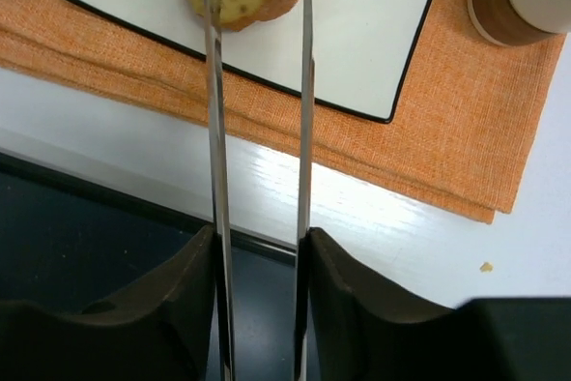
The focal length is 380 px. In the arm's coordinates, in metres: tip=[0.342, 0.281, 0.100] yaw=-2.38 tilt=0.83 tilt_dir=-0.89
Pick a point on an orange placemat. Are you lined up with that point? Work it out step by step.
Orange placemat: at (453, 148)
Going straight down, the gripper lands at: (249, 206)
Gap right in the picture ≈ 0.143 m
Gap up in the picture ≈ 0.039 m
Picture right, in the arm's axes = (cos(yaw), sin(yaw)) = (cos(-2.38), sin(-2.38)) = (-0.724, -0.690)
Picture up, in the arm's axes = (-sin(yaw), cos(yaw)) = (0.690, -0.724)
Move = gap right × picture right + gap up × picture up = 0.143 × (-0.724, -0.690) + 0.039 × (0.690, -0.724) = (-0.077, -0.127) m
New position = tip + move = (0.342, 0.281) + (-0.077, -0.127) = (0.265, 0.154) m
Length of the move = √((-0.077)² + (-0.127)²) = 0.149 m
Lined up (within 0.02 m)? 0.149 ≥ 0.02, so no
